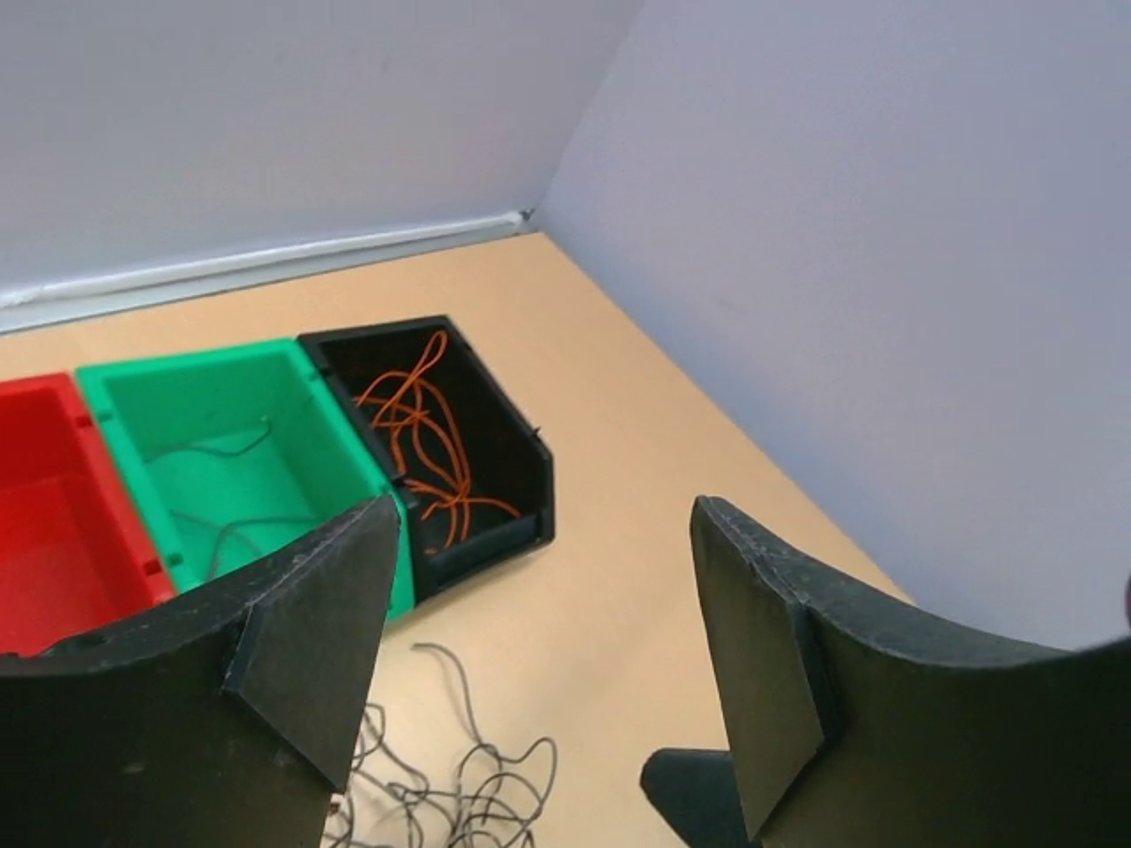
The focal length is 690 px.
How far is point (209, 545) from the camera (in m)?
0.40
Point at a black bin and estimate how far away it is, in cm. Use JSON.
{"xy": [504, 451], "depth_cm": 49.6}
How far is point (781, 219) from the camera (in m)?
0.68
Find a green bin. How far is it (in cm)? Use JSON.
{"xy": [212, 444], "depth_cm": 44.3}
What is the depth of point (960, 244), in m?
0.60
